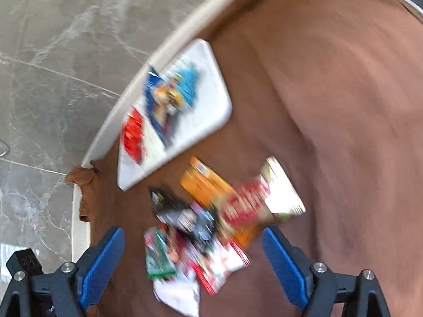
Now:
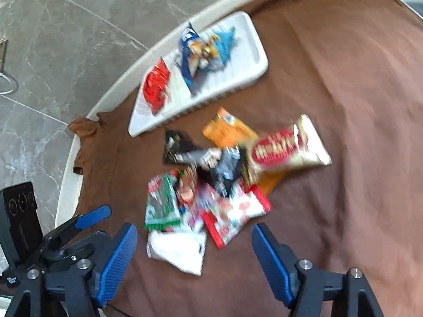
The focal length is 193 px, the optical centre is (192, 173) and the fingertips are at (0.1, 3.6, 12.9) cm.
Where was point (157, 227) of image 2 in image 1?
[159, 276]
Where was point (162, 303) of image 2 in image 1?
out of view
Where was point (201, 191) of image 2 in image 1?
[187, 245]
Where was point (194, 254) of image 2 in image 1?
[191, 301]
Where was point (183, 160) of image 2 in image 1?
[164, 222]
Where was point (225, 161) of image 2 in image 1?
[201, 222]
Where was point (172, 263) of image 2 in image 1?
[175, 308]
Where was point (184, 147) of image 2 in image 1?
[166, 204]
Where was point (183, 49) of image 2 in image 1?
[148, 98]
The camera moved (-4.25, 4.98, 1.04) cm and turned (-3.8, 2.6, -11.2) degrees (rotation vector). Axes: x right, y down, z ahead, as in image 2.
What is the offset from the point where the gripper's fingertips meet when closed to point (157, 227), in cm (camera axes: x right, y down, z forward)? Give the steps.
Match in image 1: (159, 276)
Lens distortion: too large to triangulate
Estimated depth ≈ 24.7 cm
Right of the camera ≈ -4.7 cm
Down from the camera ≈ 7.2 cm
Offset = (right, down, depth) − fingertips = (-4.7, 7.2, 24.7) − (0.1, 3.6, 12.9) = (-4.8, 3.6, 11.8) cm
Between the fingers? no
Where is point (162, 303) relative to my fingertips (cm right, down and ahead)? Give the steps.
Match in image 1: out of view, so can't triangulate
Estimated depth ≈ 22.0 cm
Right of the camera ≈ -4.2 cm
Down from the camera ≈ 18.0 cm
Offset = (right, down, depth) − fingertips = (-4.2, 18.0, 22.0) − (0.1, 3.6, 12.9) = (-4.3, 14.4, 9.1) cm
Between the fingers? no
